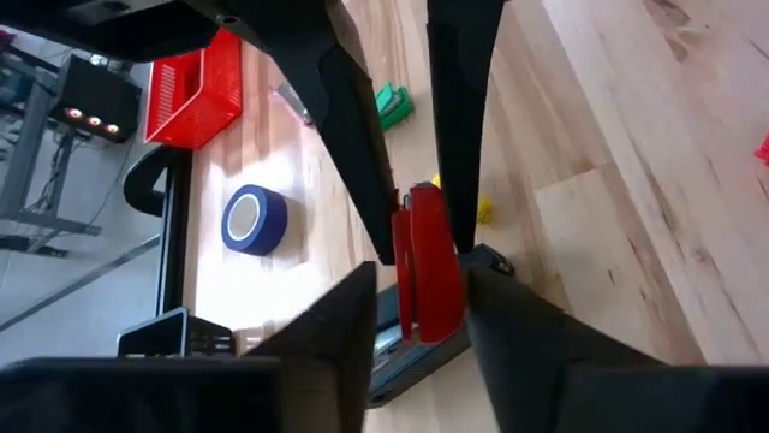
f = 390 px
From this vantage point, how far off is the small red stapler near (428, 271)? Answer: ~0.090 m
